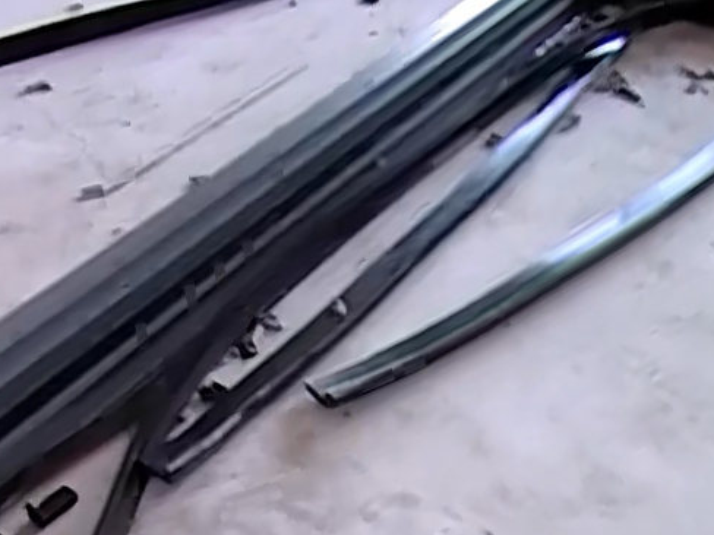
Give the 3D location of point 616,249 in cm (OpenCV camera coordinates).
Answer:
(20.6, -1.5, 74.6)

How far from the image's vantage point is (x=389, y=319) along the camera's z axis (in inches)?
26.92

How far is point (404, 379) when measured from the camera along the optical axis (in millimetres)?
630

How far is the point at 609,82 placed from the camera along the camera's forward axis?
98.2 cm

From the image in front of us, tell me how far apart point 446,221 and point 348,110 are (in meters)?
0.125

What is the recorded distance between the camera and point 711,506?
0.561m

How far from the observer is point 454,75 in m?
0.896

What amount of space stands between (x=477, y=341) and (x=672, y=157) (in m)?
0.331

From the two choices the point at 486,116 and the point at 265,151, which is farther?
the point at 486,116

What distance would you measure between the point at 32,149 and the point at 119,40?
23.3 centimetres

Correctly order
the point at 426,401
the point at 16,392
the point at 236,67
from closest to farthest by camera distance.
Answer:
the point at 16,392 → the point at 426,401 → the point at 236,67

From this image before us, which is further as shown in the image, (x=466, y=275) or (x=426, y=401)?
(x=466, y=275)

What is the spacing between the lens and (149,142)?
91.4cm

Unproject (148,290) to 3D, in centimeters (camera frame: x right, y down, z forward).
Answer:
(-14.1, 1.5, 61.6)

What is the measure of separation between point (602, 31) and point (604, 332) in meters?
0.481

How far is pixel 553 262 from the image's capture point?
727mm

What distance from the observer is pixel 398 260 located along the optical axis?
0.738 m

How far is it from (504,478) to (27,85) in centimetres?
67.1

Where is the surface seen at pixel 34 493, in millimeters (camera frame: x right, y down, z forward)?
(-192, 135, 539)

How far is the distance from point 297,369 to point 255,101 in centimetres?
40.8

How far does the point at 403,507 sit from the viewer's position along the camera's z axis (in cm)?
55.5

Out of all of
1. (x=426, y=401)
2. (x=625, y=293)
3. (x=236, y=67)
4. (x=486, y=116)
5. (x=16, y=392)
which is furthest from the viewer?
(x=236, y=67)

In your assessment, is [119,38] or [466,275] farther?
[119,38]
